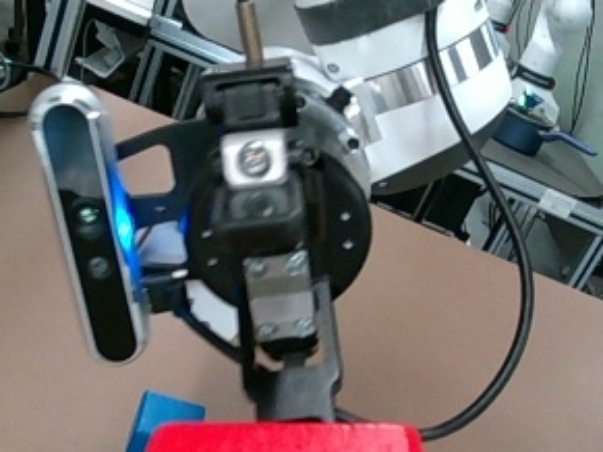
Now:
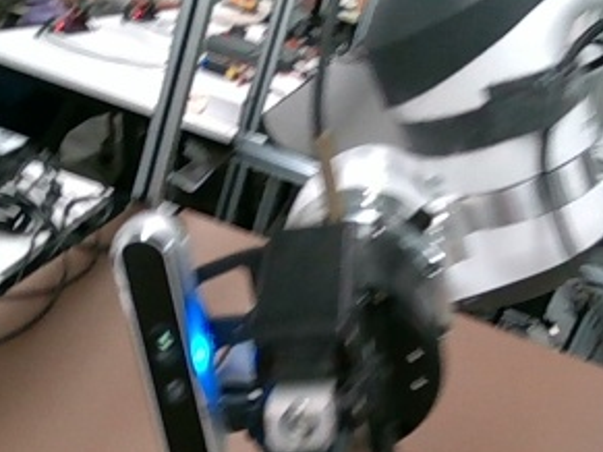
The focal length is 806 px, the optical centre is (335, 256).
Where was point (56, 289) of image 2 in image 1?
out of view
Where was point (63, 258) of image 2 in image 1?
out of view
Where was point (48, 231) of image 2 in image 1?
out of view
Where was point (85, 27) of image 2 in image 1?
out of view
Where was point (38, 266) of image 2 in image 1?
out of view
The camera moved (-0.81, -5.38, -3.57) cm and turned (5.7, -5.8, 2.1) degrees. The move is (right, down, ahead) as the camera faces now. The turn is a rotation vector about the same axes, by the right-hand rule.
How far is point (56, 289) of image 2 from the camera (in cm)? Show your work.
Match in image 1: out of view, so can't triangulate
Depth ≈ 99.0 cm
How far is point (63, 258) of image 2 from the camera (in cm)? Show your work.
Match in image 1: out of view, so can't triangulate
Depth ≈ 107.0 cm
